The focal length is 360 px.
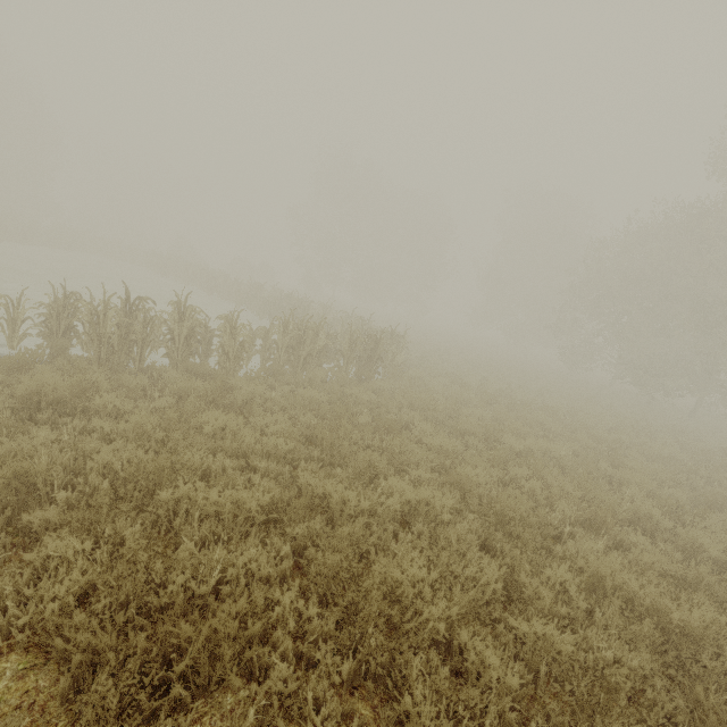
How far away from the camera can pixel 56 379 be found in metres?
5.46

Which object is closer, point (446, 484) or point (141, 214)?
point (446, 484)

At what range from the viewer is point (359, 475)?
571cm

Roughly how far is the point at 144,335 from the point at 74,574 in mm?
6604

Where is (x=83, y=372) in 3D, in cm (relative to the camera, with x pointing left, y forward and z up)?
(484, 628, -15)

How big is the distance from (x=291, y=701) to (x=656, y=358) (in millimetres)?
25582

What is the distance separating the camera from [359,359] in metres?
12.7

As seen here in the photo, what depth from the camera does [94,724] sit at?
2117 mm

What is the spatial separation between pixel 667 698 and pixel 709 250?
2321 cm

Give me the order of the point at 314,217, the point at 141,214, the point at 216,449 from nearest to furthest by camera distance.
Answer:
the point at 216,449, the point at 314,217, the point at 141,214

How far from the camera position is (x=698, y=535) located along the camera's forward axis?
5.80m

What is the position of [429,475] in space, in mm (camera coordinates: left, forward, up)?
(-1156, 6324, -1947)

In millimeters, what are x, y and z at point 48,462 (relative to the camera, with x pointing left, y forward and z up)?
(3642, 4199, -1148)

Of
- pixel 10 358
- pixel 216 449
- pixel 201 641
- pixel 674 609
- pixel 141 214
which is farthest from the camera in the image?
pixel 141 214

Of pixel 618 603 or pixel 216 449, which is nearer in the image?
pixel 618 603

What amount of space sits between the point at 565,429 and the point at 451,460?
253 inches

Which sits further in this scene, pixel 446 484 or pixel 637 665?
pixel 446 484

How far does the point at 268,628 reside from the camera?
310 cm

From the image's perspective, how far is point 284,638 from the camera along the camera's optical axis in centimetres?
290

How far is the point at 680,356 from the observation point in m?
22.3
